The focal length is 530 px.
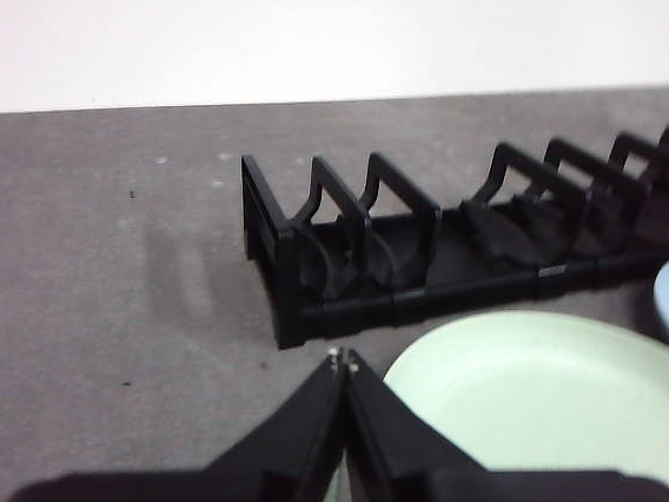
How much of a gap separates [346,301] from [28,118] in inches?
20.93

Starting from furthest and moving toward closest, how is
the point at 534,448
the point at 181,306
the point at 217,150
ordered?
the point at 217,150 > the point at 181,306 > the point at 534,448

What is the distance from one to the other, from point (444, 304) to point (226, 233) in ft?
0.620

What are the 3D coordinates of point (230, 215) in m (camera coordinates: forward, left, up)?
(0.468, 0.091, 0.031)

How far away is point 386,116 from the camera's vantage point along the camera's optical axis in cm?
73.7

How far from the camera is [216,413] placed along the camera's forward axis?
10.93 inches

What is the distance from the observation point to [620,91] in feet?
2.987

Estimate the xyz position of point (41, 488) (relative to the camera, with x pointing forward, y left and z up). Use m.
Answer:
(0.057, 0.031, -0.025)

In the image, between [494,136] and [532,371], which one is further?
[494,136]

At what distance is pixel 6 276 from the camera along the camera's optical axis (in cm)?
37.2

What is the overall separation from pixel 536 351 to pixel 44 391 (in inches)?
10.80

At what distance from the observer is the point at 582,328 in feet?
1.040

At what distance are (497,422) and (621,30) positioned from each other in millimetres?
869

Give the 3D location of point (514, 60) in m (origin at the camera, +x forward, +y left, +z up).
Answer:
(0.873, -0.292, 0.309)

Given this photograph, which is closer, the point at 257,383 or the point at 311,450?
the point at 311,450

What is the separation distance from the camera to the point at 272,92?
2.554ft

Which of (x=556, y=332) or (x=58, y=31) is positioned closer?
(x=556, y=332)

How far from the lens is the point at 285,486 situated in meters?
0.067

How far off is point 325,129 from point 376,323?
1.288 ft

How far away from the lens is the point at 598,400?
0.294m

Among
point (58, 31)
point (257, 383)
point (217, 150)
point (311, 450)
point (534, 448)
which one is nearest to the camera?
point (311, 450)

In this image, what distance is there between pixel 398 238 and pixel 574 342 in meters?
0.150

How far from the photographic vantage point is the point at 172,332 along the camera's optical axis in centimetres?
32.9
